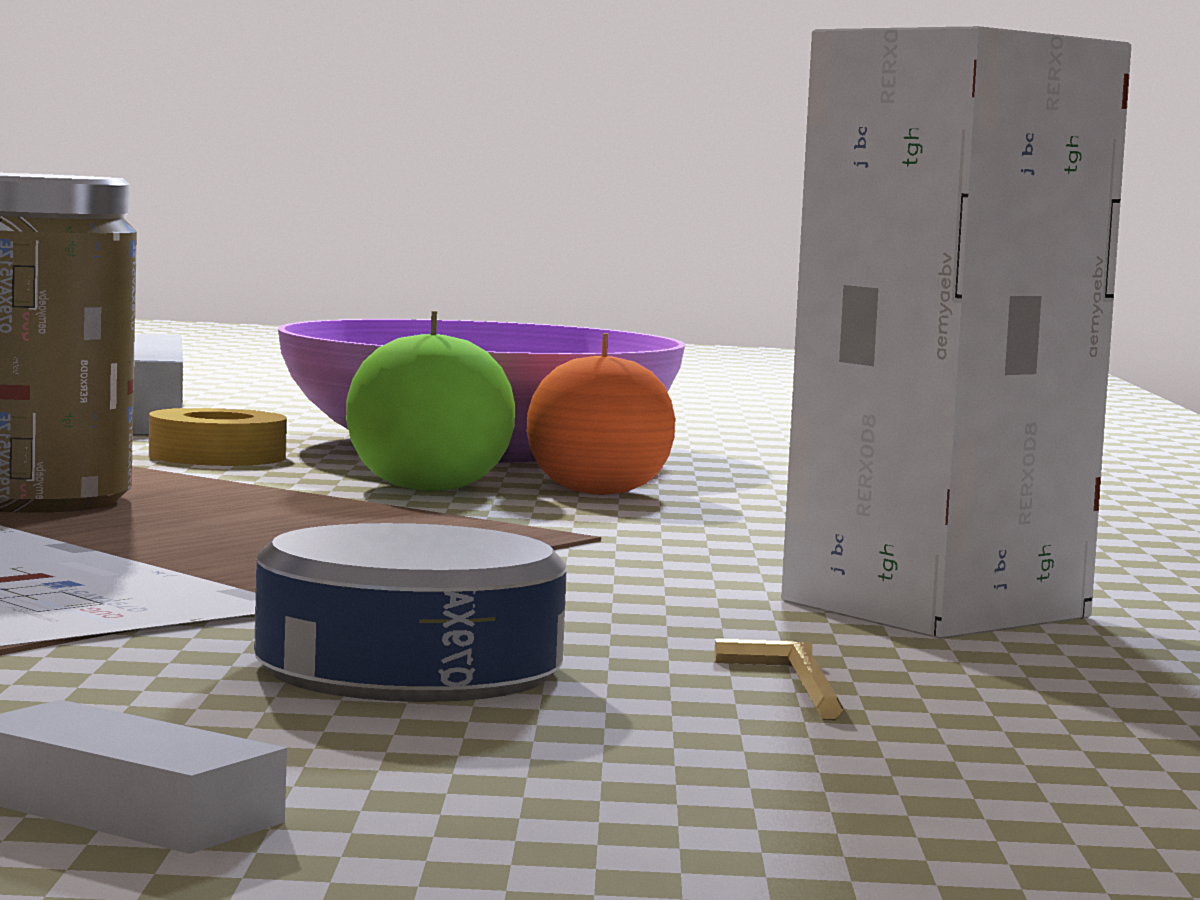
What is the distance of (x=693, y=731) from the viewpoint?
1.975 ft

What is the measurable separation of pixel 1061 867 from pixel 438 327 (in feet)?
2.548

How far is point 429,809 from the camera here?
0.520m

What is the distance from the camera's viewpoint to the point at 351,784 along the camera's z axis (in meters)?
0.537

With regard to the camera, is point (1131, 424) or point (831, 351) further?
point (1131, 424)

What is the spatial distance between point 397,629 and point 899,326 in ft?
0.695

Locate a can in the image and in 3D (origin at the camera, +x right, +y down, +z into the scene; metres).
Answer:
[409,611], at (-0.049, 0.042, 0.614)

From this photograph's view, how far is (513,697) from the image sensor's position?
631 millimetres

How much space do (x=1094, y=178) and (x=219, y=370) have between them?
847 mm

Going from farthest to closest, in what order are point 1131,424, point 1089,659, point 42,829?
1. point 1131,424
2. point 1089,659
3. point 42,829

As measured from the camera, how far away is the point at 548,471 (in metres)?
1.011

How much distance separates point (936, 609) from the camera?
736 mm

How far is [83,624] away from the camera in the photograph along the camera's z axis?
69.1cm

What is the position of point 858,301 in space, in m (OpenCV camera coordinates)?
(0.082, -0.047, 0.755)

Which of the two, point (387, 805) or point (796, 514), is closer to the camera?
point (387, 805)

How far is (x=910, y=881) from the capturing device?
1.583 ft

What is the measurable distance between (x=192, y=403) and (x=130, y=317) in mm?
398

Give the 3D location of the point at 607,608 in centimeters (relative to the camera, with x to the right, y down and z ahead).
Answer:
(0.2, 5.1, 76.2)
